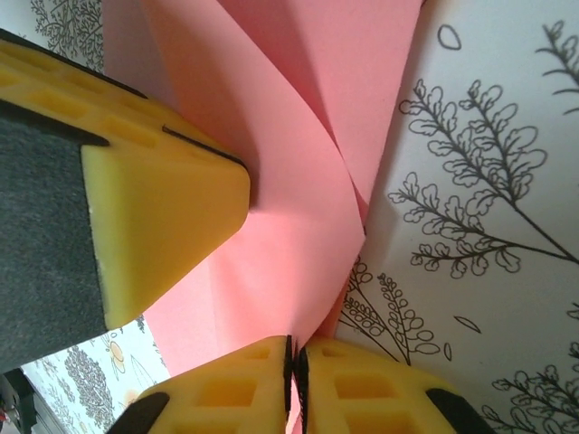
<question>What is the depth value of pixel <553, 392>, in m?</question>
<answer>0.061 m</answer>
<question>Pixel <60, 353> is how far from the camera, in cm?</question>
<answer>22.0 cm</answer>
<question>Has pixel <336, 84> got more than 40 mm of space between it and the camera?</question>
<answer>yes</answer>
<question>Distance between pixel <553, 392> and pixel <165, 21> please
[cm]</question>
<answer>11.7 cm</answer>
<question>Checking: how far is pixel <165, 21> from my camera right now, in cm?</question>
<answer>9.0 cm</answer>
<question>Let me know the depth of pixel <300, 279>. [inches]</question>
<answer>3.3 in</answer>
